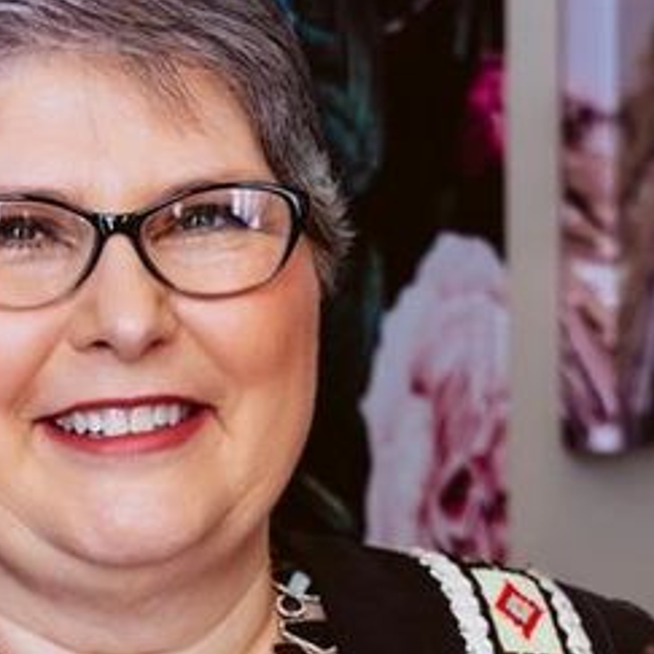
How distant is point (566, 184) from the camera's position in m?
2.24

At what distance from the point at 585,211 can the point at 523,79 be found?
134 mm

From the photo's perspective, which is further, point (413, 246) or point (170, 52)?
point (413, 246)

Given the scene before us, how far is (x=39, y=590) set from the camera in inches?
53.1

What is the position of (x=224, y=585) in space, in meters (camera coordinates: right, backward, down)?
(-0.05, -1.40, 0.14)

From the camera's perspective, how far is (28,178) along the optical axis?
1290 millimetres

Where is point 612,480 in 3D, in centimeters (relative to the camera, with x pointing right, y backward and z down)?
(25, -234, 14)

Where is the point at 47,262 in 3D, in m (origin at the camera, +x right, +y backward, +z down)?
(-0.14, -1.30, -0.03)

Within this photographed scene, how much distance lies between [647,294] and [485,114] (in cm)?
31

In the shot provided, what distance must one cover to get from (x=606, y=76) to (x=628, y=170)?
3.4 inches

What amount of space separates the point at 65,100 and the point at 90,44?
1.3 inches

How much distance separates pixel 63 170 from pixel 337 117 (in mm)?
624

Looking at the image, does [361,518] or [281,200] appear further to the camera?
[361,518]

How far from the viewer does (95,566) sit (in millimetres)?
1330

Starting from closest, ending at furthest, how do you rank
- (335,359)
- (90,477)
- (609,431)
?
1. (90,477)
2. (335,359)
3. (609,431)

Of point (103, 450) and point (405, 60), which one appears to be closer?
point (103, 450)

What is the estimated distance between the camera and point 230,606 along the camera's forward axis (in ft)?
4.62

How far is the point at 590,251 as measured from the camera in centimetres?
225

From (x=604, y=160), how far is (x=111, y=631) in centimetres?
100

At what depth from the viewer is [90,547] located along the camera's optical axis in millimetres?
1315

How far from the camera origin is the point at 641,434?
2.31 metres

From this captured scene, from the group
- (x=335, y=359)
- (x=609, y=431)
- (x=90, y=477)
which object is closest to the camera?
(x=90, y=477)

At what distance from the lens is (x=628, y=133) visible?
2.28 m
